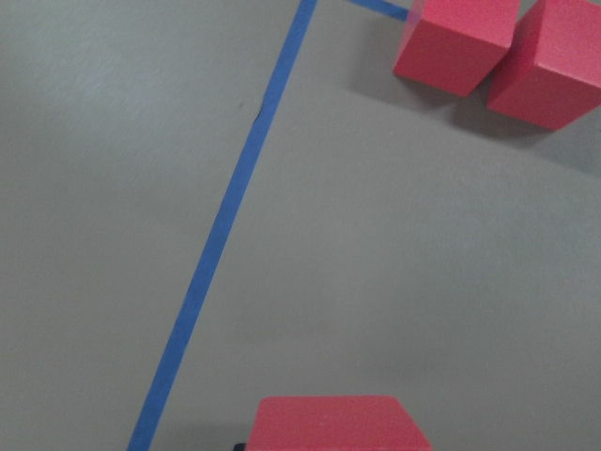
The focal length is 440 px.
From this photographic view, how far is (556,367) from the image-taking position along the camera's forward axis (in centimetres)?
24.7

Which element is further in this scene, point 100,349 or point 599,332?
point 599,332

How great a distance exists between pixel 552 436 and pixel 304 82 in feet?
0.81

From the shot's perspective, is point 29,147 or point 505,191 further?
point 505,191

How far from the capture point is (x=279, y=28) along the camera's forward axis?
27.2 centimetres

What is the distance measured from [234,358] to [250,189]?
9.3 centimetres

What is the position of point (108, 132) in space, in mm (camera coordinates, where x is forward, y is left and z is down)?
(247, 109, -54)

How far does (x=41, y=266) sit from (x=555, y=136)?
1.026 feet

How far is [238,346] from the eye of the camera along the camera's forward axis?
9.13 inches

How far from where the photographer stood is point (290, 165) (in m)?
0.26

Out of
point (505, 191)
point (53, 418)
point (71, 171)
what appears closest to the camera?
point (53, 418)

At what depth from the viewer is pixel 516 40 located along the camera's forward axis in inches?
10.11

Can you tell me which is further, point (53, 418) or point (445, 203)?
point (445, 203)

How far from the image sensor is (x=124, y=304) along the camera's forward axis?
0.23 m

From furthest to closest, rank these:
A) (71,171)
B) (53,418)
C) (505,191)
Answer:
(505,191)
(71,171)
(53,418)

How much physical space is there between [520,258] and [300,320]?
0.14 m

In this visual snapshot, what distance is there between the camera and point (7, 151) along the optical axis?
239mm

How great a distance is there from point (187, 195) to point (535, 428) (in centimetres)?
23.2

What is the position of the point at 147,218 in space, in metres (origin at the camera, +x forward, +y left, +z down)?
(0.240, 0.084, -0.005)

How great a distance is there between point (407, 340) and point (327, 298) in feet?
0.16

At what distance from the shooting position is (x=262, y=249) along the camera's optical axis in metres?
0.24

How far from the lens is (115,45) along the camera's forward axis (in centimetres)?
25.8

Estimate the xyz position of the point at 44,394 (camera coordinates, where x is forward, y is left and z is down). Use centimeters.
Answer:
(21.8, 12.8, 8.4)
